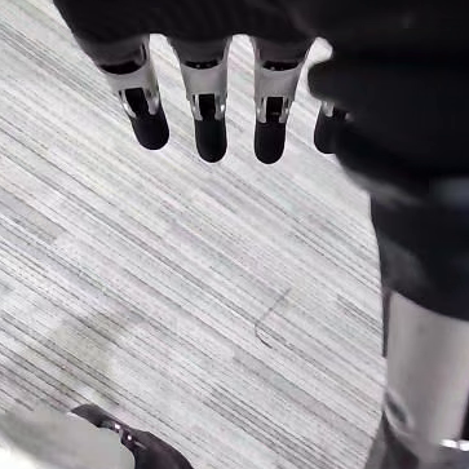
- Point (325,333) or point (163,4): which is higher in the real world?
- Point (163,4).
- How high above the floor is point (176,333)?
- Approximately 0 cm.
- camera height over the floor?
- Approximately 60 cm.
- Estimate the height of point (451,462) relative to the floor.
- Approximately 51 cm.
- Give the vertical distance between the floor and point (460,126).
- Approximately 56 cm.
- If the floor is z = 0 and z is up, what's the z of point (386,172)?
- Approximately 55 cm.
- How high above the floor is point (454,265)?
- Approximately 55 cm.
